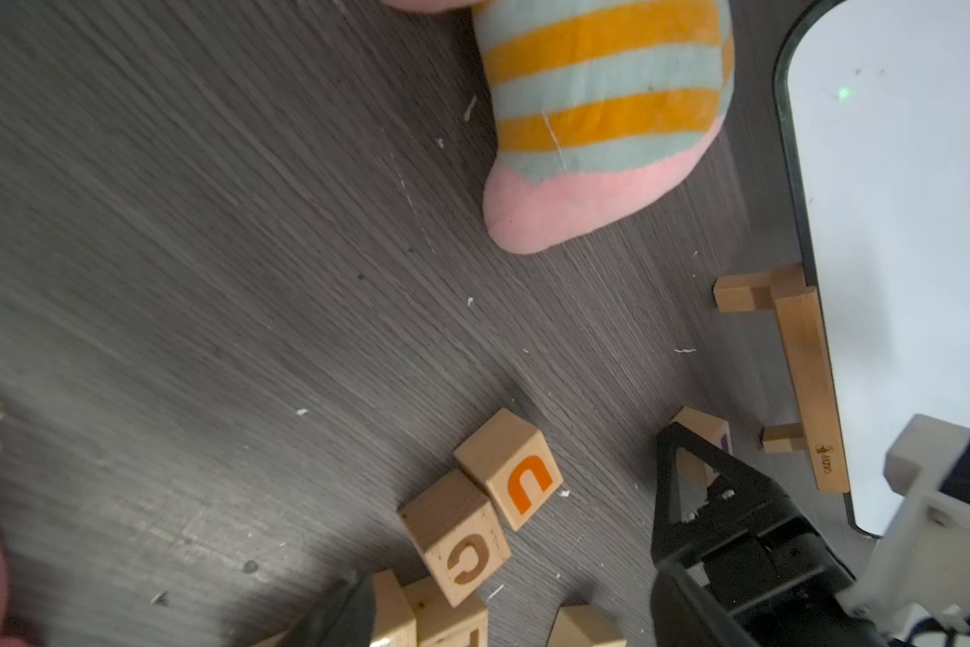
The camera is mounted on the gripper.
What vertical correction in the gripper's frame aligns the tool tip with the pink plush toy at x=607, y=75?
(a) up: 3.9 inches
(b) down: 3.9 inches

a

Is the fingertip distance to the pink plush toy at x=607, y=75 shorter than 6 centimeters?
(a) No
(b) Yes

a

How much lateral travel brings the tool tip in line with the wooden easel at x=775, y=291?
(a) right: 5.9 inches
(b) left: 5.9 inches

a

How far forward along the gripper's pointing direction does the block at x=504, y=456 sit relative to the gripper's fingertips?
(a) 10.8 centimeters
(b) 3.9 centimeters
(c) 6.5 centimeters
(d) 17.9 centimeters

c

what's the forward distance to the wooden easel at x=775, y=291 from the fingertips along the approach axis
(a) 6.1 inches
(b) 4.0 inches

a

